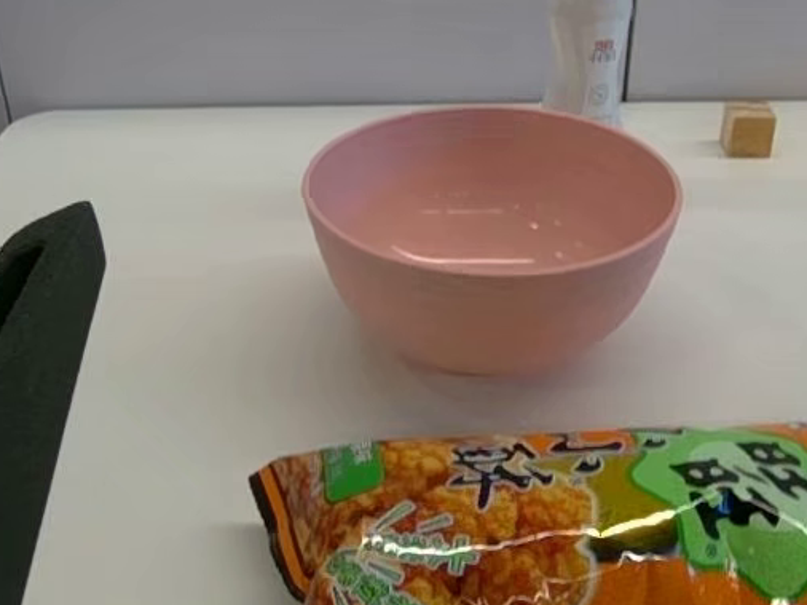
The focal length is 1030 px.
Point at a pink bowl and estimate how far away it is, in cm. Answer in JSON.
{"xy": [493, 211], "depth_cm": 47.9}
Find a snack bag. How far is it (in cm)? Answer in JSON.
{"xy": [507, 559], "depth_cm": 27.5}
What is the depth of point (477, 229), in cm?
47.3
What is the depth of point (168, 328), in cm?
45.3
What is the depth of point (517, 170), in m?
0.475
